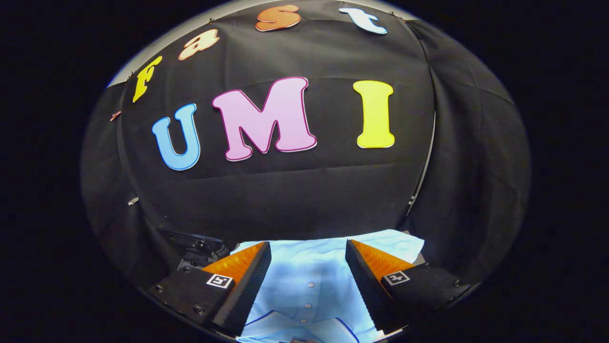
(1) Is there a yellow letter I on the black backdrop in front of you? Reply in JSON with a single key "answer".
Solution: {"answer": "yes"}
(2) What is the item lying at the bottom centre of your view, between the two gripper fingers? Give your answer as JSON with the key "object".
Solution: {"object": "light blue button-front shirt"}
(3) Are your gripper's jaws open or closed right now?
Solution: The gripper's jaws are open.
(4) quick check: the spot at pixel (278,265) or the spot at pixel (210,105) closer to cam?
Solution: the spot at pixel (278,265)
(5) The spot at pixel (288,112) or the small square black-and-white marker at (220,280): which one is farther away from the camera?
Solution: the spot at pixel (288,112)
(6) Has the point at (195,245) got more than 20 centimeters of space between it and the camera? Write 1 for yes and 0 for no.
Solution: 1
